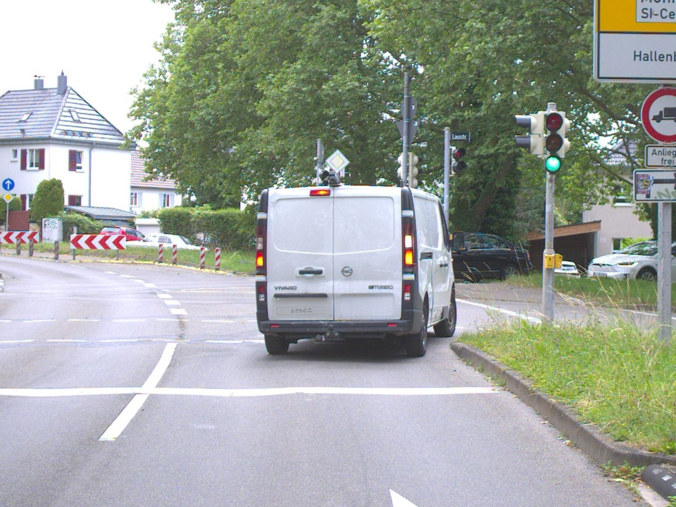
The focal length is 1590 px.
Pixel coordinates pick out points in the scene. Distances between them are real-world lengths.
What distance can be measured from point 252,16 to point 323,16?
102 inches

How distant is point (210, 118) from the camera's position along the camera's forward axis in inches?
2289

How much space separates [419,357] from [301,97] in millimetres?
32934

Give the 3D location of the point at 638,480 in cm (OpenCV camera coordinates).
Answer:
(179, 135, 953)

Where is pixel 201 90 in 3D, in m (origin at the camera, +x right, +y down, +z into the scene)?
(-5.06, -5.99, 58.98)

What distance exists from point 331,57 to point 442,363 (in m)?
35.2

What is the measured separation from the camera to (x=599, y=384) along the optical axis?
42.4ft

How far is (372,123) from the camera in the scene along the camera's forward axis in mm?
56400

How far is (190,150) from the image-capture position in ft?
205

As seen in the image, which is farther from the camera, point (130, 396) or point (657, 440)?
point (130, 396)

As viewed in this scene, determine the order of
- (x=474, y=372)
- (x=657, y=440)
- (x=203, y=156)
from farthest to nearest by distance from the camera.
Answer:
(x=203, y=156)
(x=474, y=372)
(x=657, y=440)

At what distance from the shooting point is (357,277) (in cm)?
1730

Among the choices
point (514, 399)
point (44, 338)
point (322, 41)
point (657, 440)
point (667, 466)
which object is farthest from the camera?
point (322, 41)

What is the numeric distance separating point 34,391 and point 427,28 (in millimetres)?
24905

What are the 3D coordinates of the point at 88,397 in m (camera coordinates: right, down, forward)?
(-2.22, 1.27, 14.25)

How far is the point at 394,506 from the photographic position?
8891 millimetres

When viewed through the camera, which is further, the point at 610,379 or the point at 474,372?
the point at 474,372

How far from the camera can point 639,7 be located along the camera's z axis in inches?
652

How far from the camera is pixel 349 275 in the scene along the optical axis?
56.8 feet

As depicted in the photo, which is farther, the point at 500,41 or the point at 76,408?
the point at 500,41

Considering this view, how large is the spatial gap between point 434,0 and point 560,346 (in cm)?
2044

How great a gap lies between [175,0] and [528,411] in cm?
5513

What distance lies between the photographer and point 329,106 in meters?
52.5
